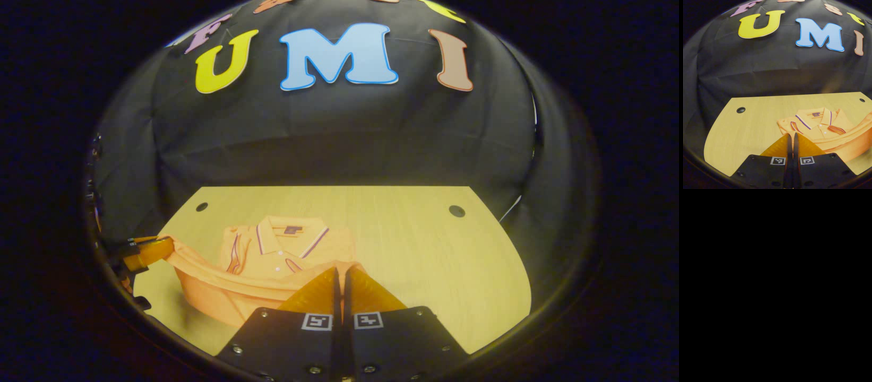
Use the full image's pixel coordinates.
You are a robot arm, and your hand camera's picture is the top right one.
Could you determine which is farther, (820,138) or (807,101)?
(807,101)

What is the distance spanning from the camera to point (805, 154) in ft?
0.221

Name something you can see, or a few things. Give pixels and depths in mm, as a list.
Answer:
- table (750, 131): 319 mm

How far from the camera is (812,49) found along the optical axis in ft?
1.412

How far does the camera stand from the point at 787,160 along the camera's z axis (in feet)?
0.193

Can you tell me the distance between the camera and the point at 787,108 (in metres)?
0.441

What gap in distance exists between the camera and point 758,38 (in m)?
0.433

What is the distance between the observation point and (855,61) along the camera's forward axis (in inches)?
15.04

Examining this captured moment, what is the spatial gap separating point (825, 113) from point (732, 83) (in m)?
0.671

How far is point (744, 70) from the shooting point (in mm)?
538

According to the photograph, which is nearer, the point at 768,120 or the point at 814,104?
the point at 768,120

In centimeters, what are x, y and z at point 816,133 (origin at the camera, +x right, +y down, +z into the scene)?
(14.6, 17.5, 26.6)

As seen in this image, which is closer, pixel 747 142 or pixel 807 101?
pixel 747 142

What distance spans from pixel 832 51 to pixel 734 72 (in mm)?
713

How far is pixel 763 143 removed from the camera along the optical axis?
26.1 cm

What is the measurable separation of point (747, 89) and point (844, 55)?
30.58 inches

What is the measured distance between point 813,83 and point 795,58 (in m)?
0.228

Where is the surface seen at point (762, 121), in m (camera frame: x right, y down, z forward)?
(-0.074, 0.142, 0.370)
